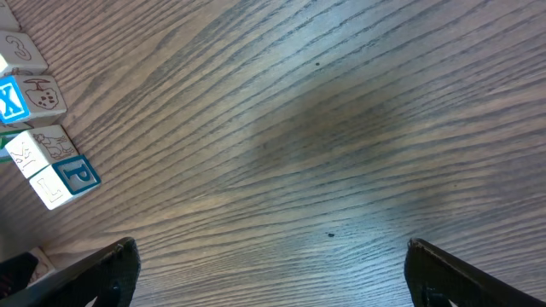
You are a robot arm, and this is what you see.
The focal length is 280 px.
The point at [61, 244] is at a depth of 27.2 cm.
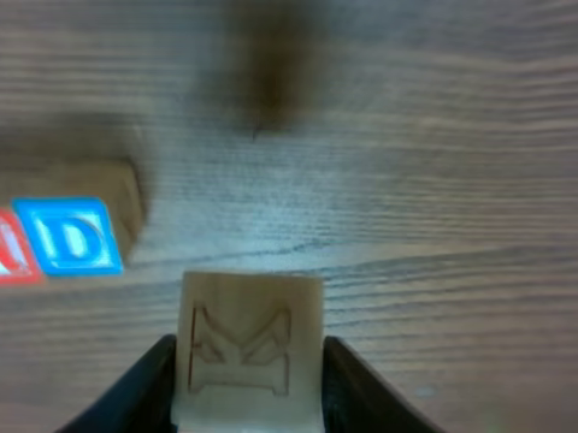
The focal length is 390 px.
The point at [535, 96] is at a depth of 13.6 cm.
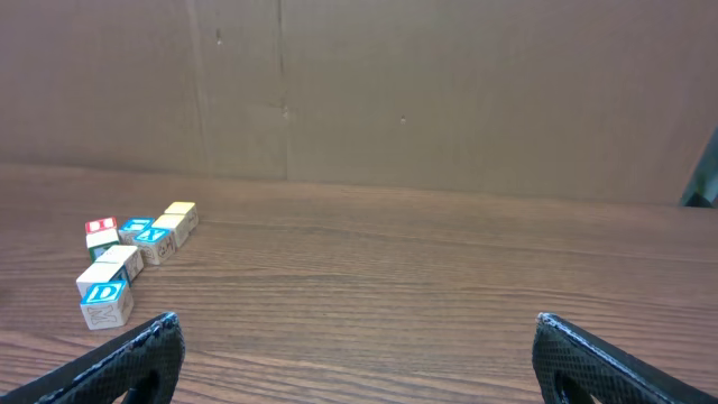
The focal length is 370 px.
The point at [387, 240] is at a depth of 47.7 cm.
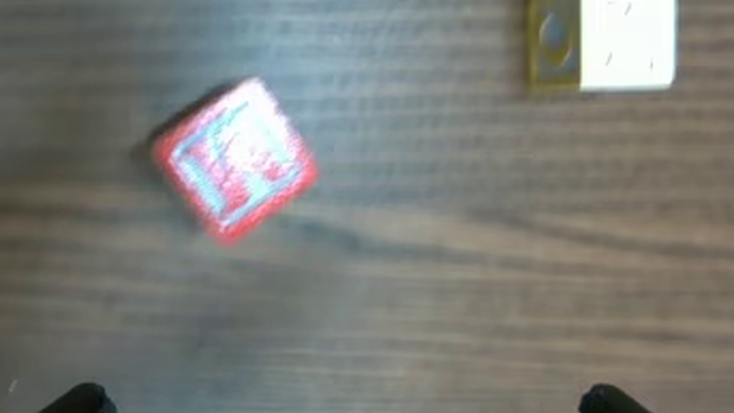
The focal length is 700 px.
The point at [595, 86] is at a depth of 19.3 cm.
